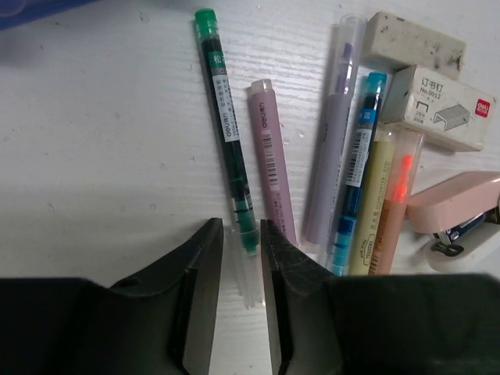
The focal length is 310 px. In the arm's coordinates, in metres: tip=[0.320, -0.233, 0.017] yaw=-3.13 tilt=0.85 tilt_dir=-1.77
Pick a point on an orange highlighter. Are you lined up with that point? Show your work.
Orange highlighter: at (394, 203)
Going straight down, the gripper lands at: (240, 225)
Offset right in the image ≈ 0.083 m
Offset up in the image ≈ 0.008 m
Image right, in the arm's axes = (cos(yaw), sin(yaw)) = (cos(-3.13), sin(-3.13)) = (-1.000, -0.012)
Image up, in the arm's axes = (-sin(yaw), cos(yaw)) = (0.012, -1.000)
Move = offset right × image right + offset up × image up = 0.083 × (-1.000, -0.012) + 0.008 × (0.012, -1.000) = (-0.083, -0.009) m
Target = tip + move = (0.320, -0.233) + (-0.083, -0.009) = (0.237, -0.242) m
Distance to move = √((-0.083)² + (-0.009)²) = 0.083 m
Lined up (within 0.02 m)? 0.083 ≥ 0.02, so no
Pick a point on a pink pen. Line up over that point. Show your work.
Pink pen: at (272, 160)
Going straight down, the gripper lands at: (240, 225)
Offset right in the image ≈ 0.015 m
Offset up in the image ≈ 0.032 m
Image right, in the arm's axes = (cos(yaw), sin(yaw)) = (cos(-3.13), sin(-3.13)) = (-1.000, -0.012)
Image up, in the arm's axes = (-sin(yaw), cos(yaw)) = (0.012, -1.000)
Move = offset right × image right + offset up × image up = 0.015 × (-1.000, -0.012) + 0.032 × (0.012, -1.000) = (-0.015, -0.032) m
Target = tip + move = (0.320, -0.233) + (-0.015, -0.032) = (0.305, -0.265) m
Distance to move = √((-0.015)² + (-0.032)²) = 0.035 m
Lined up before the move (within 0.02 m)? 0.035 ≥ 0.02, so no
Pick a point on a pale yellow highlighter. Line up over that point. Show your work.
Pale yellow highlighter: at (373, 207)
Going straight down, the gripper lands at: (240, 225)
Offset right in the image ≈ 0.070 m
Offset up in the image ≈ 0.007 m
Image right, in the arm's axes = (cos(yaw), sin(yaw)) = (cos(-3.13), sin(-3.13)) = (-1.000, -0.012)
Image up, in the arm's axes = (-sin(yaw), cos(yaw)) = (0.012, -1.000)
Move = offset right × image right + offset up × image up = 0.070 × (-1.000, -0.012) + 0.007 × (0.012, -1.000) = (-0.070, -0.008) m
Target = tip + move = (0.320, -0.233) + (-0.070, -0.008) = (0.250, -0.241) m
Distance to move = √((-0.070)² + (-0.008)²) = 0.070 m
Lined up before the move (within 0.02 m)? 0.070 ≥ 0.02, so no
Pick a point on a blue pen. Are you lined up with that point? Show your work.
Blue pen: at (356, 168)
Going straight down, the gripper lands at: (240, 225)
Offset right in the image ≈ 0.060 m
Offset up in the image ≈ 0.027 m
Image right, in the arm's axes = (cos(yaw), sin(yaw)) = (cos(-3.13), sin(-3.13)) = (-1.000, -0.012)
Image up, in the arm's axes = (-sin(yaw), cos(yaw)) = (0.012, -1.000)
Move = offset right × image right + offset up × image up = 0.060 × (-1.000, -0.012) + 0.027 × (0.012, -1.000) = (-0.060, -0.028) m
Target = tip + move = (0.320, -0.233) + (-0.060, -0.028) = (0.260, -0.261) m
Distance to move = √((-0.060)² + (-0.028)²) = 0.066 m
Lined up (within 0.02 m)? 0.066 ≥ 0.02, so no
